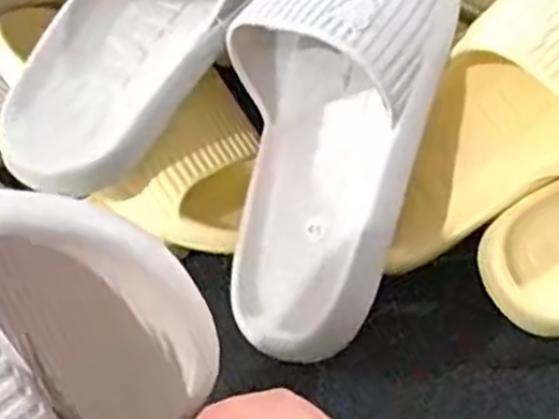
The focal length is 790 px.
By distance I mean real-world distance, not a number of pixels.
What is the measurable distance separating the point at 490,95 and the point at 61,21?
26.5 cm

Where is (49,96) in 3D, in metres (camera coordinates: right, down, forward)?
(-0.132, -0.066, 0.466)

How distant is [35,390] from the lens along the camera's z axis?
22.9 centimetres

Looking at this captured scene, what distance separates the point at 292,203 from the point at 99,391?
210 millimetres

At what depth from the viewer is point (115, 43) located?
0.482 metres

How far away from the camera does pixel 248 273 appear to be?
449mm

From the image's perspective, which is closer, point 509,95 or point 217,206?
point 509,95

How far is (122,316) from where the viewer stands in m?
0.263

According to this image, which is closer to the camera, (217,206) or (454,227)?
(454,227)

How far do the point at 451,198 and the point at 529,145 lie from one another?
0.053 m

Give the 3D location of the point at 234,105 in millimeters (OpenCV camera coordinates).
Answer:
(-30, -71, 535)

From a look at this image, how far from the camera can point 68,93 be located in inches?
18.39

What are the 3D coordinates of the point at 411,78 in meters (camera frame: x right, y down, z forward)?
(0.071, -0.070, 0.416)

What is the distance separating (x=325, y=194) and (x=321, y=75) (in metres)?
0.076

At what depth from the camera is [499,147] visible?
441 millimetres

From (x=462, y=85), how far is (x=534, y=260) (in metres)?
0.108

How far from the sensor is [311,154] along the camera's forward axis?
1.497 ft

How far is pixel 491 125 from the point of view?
1.457 feet

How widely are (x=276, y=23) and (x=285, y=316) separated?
158 millimetres

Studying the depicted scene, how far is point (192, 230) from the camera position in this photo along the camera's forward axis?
1.542 ft
